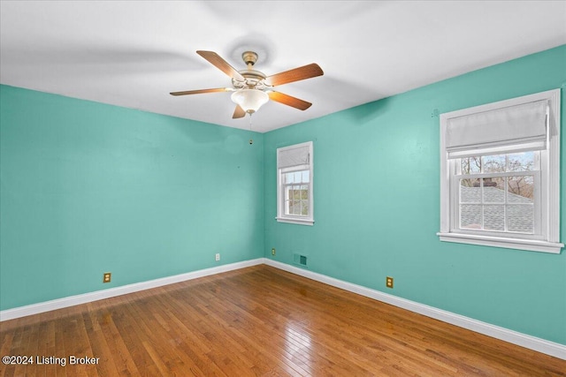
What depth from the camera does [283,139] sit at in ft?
16.3

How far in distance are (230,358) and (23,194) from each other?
9.63 feet

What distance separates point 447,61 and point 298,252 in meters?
3.32

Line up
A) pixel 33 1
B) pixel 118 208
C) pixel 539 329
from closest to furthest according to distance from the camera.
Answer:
pixel 33 1
pixel 539 329
pixel 118 208

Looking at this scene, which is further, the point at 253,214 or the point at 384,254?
the point at 253,214

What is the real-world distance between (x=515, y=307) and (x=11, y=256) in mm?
5134

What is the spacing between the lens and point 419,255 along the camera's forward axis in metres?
3.13

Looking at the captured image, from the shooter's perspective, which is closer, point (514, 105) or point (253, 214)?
point (514, 105)

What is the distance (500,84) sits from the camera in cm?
258

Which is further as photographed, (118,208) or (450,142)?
(118,208)

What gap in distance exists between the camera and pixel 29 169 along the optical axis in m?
3.13

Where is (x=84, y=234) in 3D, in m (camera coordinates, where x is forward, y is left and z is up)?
(3.46, 2.50, -0.58)

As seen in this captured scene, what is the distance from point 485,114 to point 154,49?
10.1 feet

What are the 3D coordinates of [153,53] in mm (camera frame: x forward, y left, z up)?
(2363, 1117, 1167)

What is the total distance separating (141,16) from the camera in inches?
74.4

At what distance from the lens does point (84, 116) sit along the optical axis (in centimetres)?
348

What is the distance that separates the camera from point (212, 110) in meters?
3.96

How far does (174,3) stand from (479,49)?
8.06 feet

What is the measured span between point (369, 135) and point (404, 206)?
3.42ft

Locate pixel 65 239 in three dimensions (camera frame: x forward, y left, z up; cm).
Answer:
(332, 264, -62)

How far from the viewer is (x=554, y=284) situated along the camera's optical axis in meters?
2.30

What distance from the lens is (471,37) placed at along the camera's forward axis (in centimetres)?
217

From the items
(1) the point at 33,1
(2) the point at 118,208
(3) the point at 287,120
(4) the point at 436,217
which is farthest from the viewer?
(3) the point at 287,120
